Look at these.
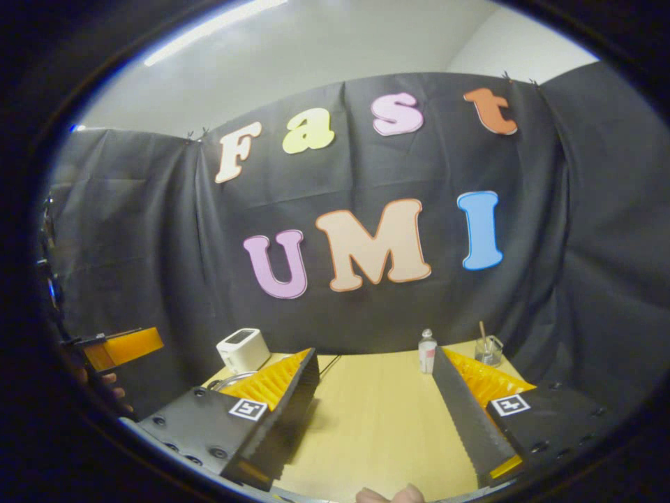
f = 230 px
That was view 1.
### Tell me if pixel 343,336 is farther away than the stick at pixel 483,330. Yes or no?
Yes.

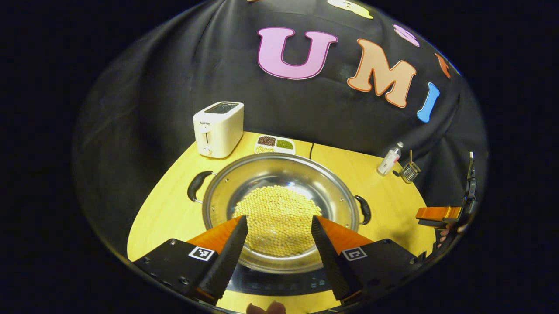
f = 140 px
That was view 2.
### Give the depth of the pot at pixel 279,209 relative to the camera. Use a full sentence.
The depth of the pot at pixel 279,209 is 28.7 cm.

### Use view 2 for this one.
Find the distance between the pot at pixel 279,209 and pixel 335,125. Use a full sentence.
Taking depth into account, the pot at pixel 279,209 and pixel 335,125 are 50.2 cm apart.

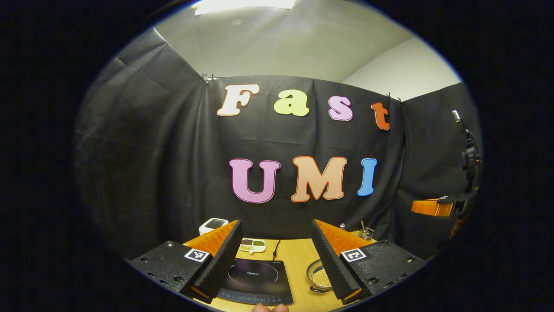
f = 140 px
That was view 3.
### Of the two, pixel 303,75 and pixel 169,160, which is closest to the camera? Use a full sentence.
Comparing pixel 303,75 with pixel 169,160, the nearer to the camera is pixel 169,160.

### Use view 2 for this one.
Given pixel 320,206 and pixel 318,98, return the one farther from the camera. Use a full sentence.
Comparing pixel 318,98 and pixel 320,206, the more distant object is pixel 318,98.

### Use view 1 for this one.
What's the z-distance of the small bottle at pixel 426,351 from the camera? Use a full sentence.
The photo places the small bottle at pixel 426,351 at a depth of 59.8 cm.

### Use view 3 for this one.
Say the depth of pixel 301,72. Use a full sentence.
The range from the camera to pixel 301,72 is 171.3 cm.

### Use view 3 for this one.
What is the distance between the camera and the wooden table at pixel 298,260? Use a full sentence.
The wooden table at pixel 298,260 lies at roughly 53.5 cm from the camera.

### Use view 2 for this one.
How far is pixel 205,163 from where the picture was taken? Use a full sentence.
The distance from the camera to pixel 205,163 comes out to 42.4 cm.

